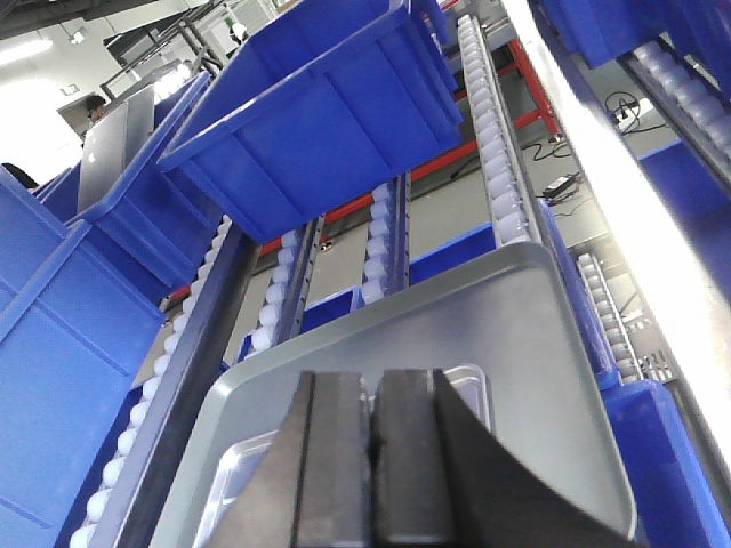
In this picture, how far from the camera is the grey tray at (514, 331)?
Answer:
roughly 39.9cm
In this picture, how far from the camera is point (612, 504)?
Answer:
roughly 28.0cm
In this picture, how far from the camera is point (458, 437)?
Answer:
roughly 8.6cm
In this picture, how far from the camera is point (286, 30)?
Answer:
roughly 103.1cm
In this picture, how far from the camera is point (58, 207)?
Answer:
roughly 110.3cm
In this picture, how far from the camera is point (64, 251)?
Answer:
roughly 67.6cm
